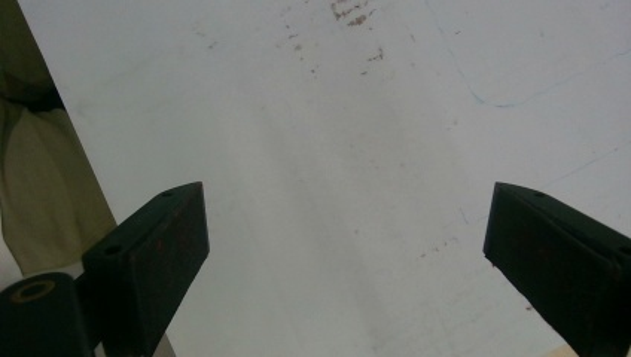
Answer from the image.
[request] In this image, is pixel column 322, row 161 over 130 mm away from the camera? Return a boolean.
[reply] True
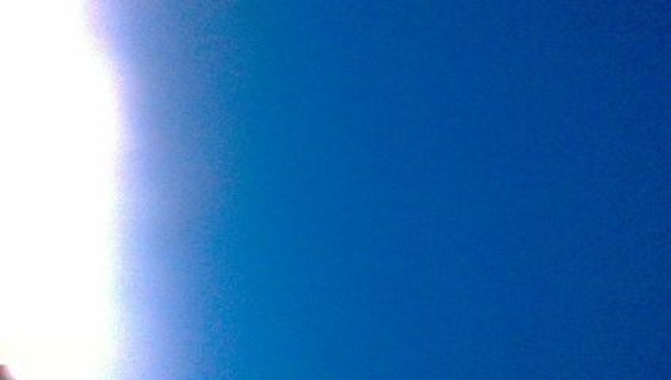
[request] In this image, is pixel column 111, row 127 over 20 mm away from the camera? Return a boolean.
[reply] True
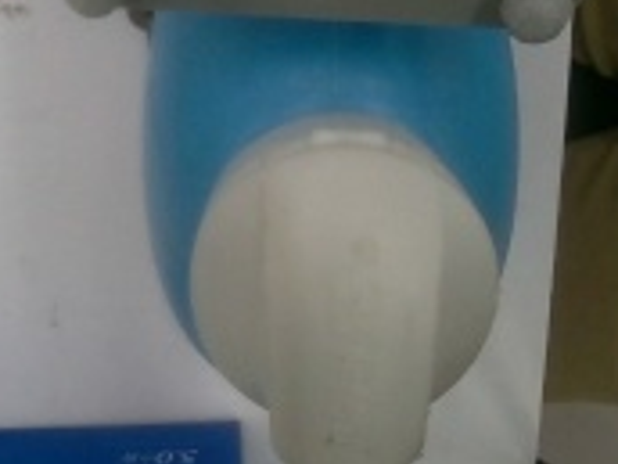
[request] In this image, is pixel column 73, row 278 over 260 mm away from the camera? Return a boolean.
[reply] True
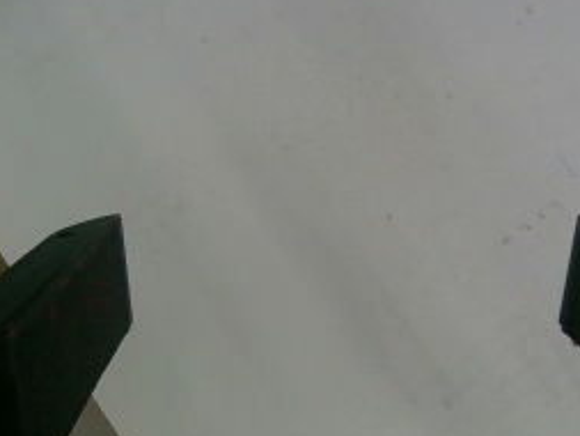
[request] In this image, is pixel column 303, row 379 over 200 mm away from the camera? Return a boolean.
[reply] True
